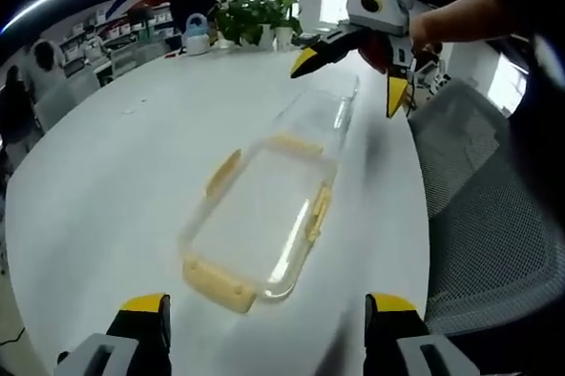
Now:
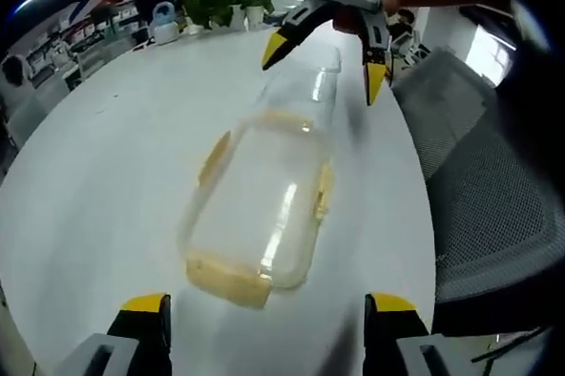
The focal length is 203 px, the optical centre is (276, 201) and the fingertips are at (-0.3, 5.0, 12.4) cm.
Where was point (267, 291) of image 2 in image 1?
[251, 299]
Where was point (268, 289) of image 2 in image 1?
[252, 297]
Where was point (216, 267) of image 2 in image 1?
[210, 271]
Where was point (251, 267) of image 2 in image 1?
[240, 275]
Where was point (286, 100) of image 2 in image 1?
[301, 126]
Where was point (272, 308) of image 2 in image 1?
[257, 315]
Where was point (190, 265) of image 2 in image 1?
[186, 267]
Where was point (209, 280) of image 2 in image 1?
[203, 281]
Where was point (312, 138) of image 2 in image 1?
[320, 164]
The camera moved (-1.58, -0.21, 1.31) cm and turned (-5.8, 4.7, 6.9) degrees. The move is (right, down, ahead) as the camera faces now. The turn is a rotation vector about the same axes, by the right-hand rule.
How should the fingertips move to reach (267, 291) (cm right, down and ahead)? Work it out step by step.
Same point in image 1: (251, 299)
Lens distortion: small
With the camera's turn undone = (251, 299) rotated by (5.8, -4.7, -6.9) degrees = (246, 279)
Disparity in x = 246 − 267 = -21 px
Pixels from centre = 246 − 276 = -30 px
Depth = (focal length × move right − pixels from centre × move ahead) ÷ disparity = (203 × (-1.58) − (-30) × 1.31) ÷ (-21) = (-320.74 − (-39.3)) ÷ (-21) = -281.44 ÷ (-21) = 13.4 cm
Right of the camera ≈ -0.6 cm
Down from the camera ≈ 6.4 cm
Offset = (right, down, depth) − fingertips = (-0.6, 6.4, 13.4) − (-0.3, 5.0, 12.4) = (-0.3, 1.4, 1.0) cm
Would the fingertips close on that exact spot? maybe
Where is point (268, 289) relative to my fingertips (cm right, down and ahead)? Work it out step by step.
Same point in image 1: (252, 297)
Lens distortion: small
With the camera's turn undone = (252, 297) rotated by (5.8, -4.7, -6.9) degrees = (247, 277)
Disparity in x = 247 − 268 = -21 px
Pixels from centre = 247 − 276 = -29 px
Depth = (focal length × move right − pixels from centre × move ahead) ÷ disparity = (203 × (-1.58) − (-29) × 1.31) ÷ (-21) = (-320.74 − (-37.99)) ÷ (-21) = -282.75 ÷ (-21) = 13.5 cm
Right of the camera ≈ -0.6 cm
Down from the camera ≈ 6.3 cm
Offset = (right, down, depth) − fingertips = (-0.6, 6.3, 13.5) − (-0.3, 5.0, 12.4) = (-0.3, 1.3, 1.1) cm
Would the fingertips close on that exact spot? maybe
